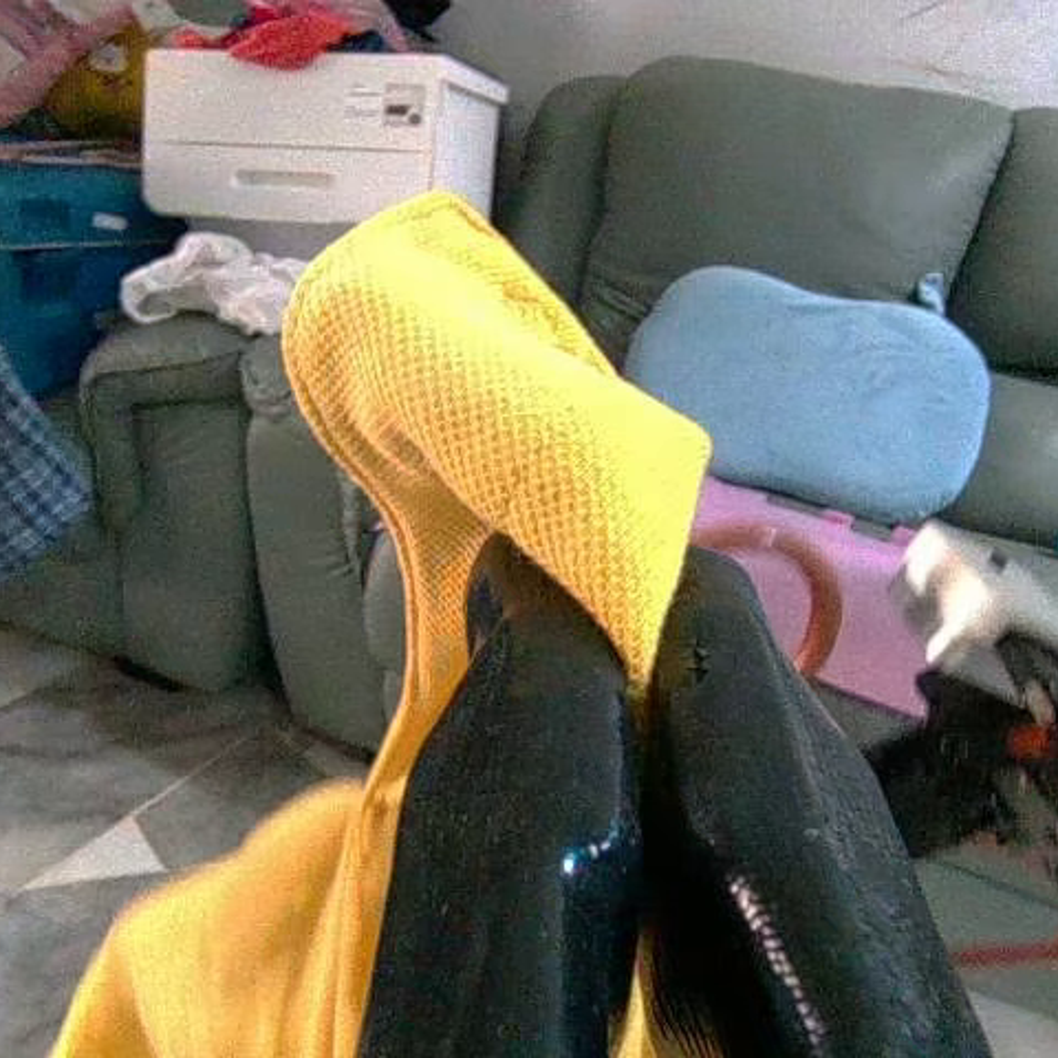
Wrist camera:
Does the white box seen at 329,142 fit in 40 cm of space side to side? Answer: yes
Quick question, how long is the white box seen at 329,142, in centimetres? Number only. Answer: 43.5
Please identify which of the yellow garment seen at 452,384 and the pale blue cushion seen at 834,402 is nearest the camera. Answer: yellow garment
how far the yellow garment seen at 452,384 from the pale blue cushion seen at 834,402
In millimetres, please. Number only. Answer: 1100
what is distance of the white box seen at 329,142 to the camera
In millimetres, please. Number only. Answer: 1027
